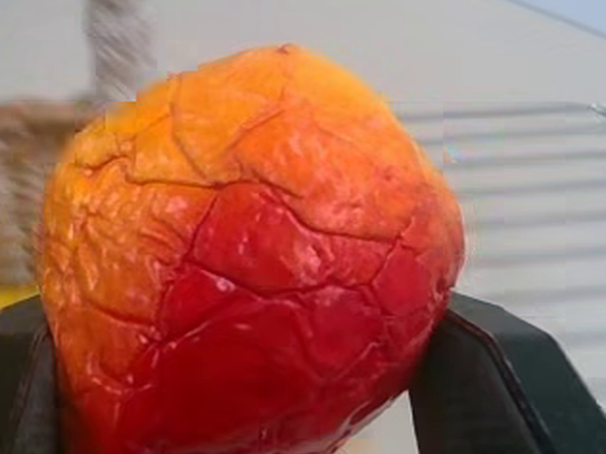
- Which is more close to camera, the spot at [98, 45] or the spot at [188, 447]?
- The spot at [188, 447] is nearer.
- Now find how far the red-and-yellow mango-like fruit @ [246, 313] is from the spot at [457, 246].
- Somewhere around 2.9 cm.
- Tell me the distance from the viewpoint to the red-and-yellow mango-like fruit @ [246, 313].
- 7.1 cm.
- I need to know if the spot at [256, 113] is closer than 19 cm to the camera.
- yes
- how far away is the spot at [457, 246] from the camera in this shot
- 8.8 cm or so.
